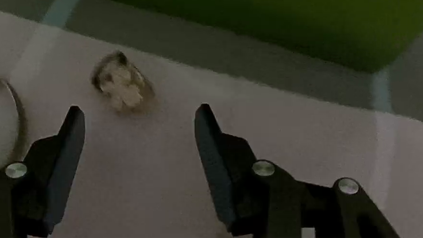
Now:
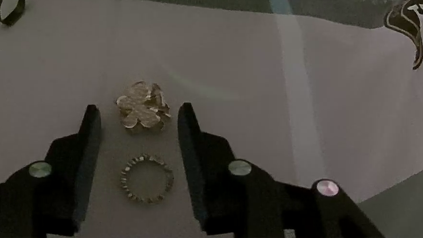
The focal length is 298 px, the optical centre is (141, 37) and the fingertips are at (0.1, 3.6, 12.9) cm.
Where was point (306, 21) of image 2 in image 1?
[400, 124]
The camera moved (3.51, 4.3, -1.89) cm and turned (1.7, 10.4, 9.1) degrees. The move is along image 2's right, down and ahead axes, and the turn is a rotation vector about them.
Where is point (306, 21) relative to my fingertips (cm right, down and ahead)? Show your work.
Same point in image 1: (400, 124)
Lens distortion: too large to triangulate
Depth ≈ 17.3 cm
Right of the camera ≈ 10.7 cm
Down from the camera ≈ -1.1 cm
From the fingertips = (right, down, depth) − fingertips = (10.7, -1.1, 17.3) − (0.1, 3.6, 12.9) = (10.6, -4.7, 4.4) cm
Would closing now pinch that exact spot? no
